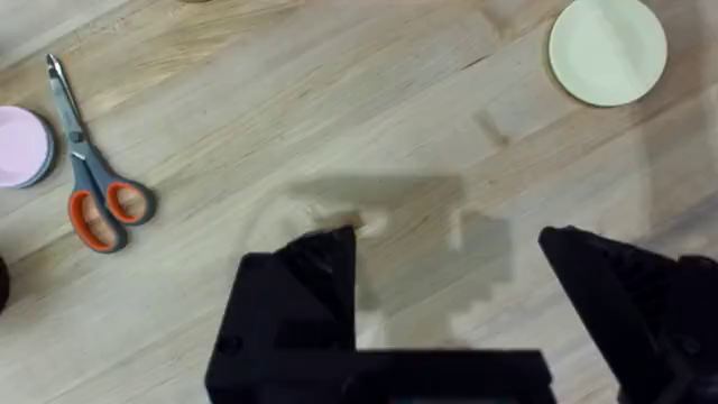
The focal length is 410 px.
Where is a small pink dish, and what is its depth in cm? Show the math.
Pixel: (26, 138)
Opposite edges: (26, 111), (26, 185)
Apparent span = 185 - 111 = 74 px
True span ~ 7.3 cm
Distance = focal length * true span / apparent span = 410 * 7.3 / 74 = 40.4 cm
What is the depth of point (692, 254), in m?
0.399
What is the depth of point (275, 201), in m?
0.410
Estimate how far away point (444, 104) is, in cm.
41.2
